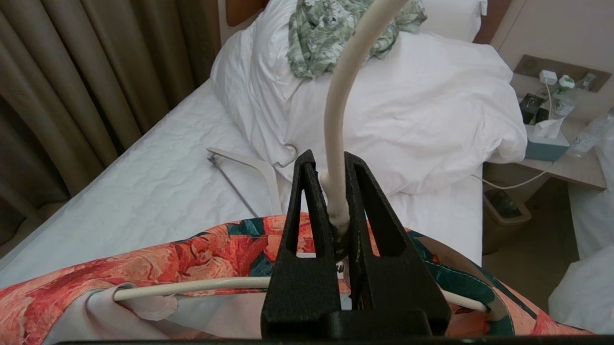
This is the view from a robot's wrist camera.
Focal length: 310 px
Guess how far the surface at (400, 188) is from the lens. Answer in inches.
37.8
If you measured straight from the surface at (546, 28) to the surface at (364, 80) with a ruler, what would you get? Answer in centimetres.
99.4
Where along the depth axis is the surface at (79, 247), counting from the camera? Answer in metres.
0.819
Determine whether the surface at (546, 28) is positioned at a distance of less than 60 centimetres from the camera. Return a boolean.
False
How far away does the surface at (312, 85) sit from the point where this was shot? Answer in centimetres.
90.5
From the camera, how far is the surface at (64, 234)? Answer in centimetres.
83.9
